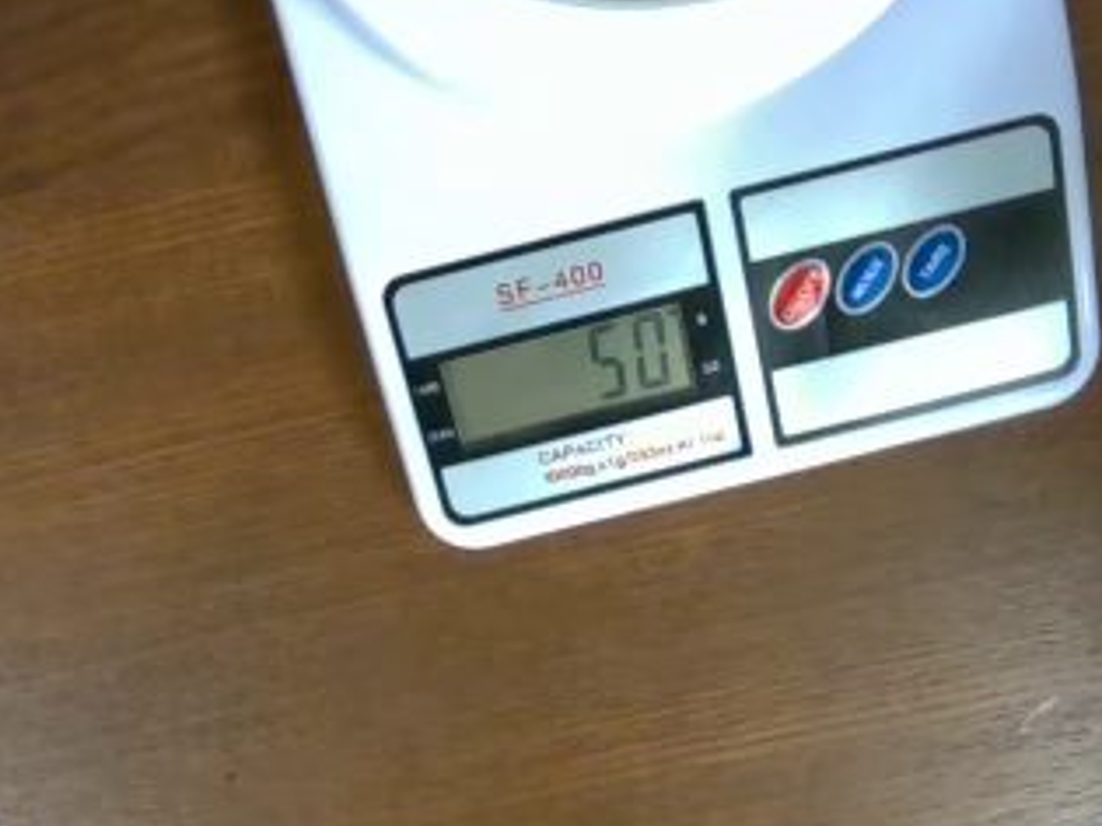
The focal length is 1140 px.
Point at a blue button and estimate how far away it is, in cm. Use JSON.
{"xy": [942, 250], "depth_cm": 23.7}
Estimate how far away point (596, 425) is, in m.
0.24
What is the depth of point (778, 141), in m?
0.23
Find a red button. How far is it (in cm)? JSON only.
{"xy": [802, 288], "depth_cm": 23.8}
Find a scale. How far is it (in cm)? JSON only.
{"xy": [715, 218], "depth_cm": 23.3}
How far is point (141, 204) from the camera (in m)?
0.25
